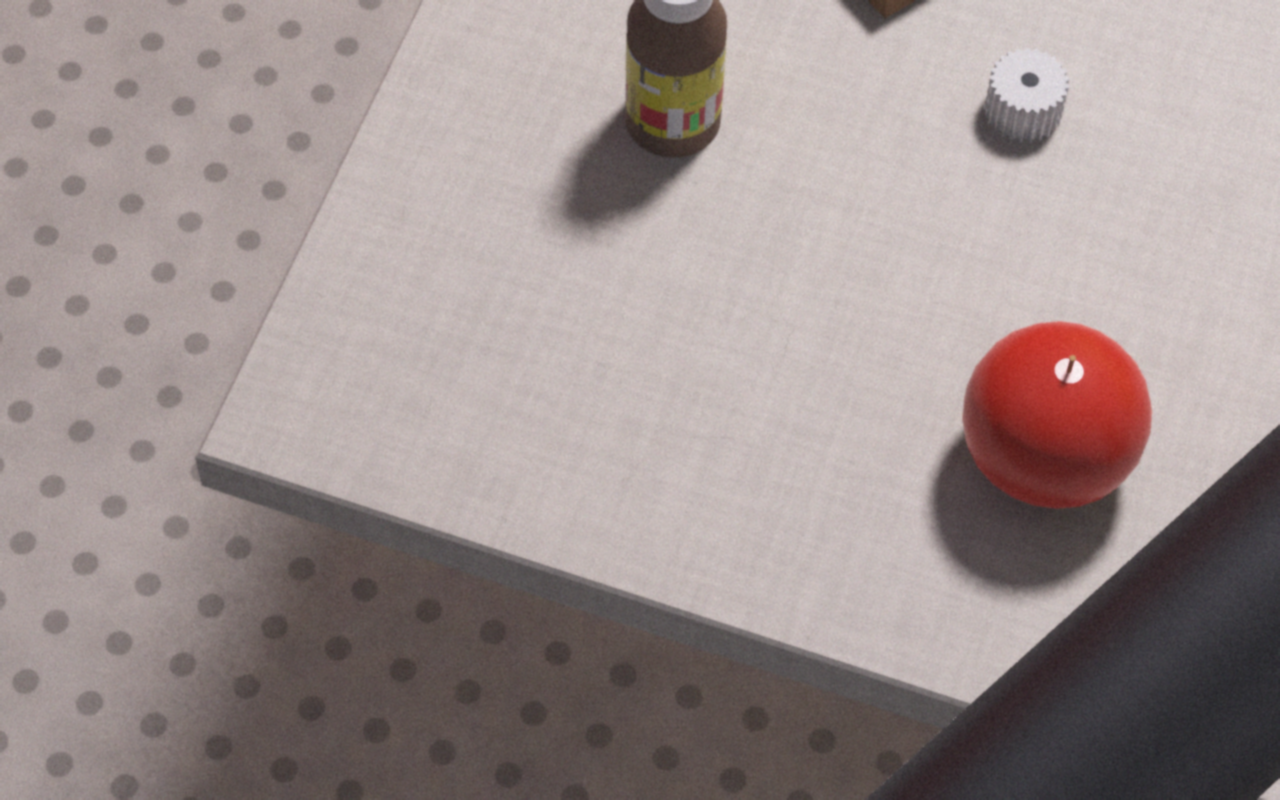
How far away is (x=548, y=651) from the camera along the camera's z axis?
79.17 inches

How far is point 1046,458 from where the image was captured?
116.9 cm

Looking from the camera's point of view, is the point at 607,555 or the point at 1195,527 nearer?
the point at 1195,527

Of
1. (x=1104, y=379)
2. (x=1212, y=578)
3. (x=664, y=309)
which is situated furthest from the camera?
(x=664, y=309)

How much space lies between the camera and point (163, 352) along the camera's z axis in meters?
2.13

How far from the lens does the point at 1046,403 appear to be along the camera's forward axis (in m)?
1.17

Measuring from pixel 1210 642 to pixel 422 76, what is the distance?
2.587ft

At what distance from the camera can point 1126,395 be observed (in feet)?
3.85

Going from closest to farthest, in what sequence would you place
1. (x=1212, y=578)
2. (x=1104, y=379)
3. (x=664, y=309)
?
(x=1212, y=578), (x=1104, y=379), (x=664, y=309)

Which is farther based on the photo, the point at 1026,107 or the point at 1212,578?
the point at 1026,107

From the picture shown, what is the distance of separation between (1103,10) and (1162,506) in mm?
263

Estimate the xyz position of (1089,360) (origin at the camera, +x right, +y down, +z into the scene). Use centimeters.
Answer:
(18.3, -1.6, 117.6)

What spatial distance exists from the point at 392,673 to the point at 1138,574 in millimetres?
1421

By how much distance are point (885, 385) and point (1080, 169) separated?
5.80 inches

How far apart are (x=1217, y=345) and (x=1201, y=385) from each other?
0.87 inches

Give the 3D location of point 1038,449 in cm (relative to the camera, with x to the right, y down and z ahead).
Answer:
(16.1, 2.0, 116.9)

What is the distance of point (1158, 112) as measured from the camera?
132.5cm

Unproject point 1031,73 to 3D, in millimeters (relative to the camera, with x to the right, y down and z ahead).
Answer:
(177, -148, 1307)

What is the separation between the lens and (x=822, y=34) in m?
1.34

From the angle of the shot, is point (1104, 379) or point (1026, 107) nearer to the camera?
point (1104, 379)

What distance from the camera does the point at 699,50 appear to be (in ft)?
4.09

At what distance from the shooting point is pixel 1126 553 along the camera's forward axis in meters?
1.21

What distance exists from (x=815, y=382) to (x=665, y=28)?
0.543 ft
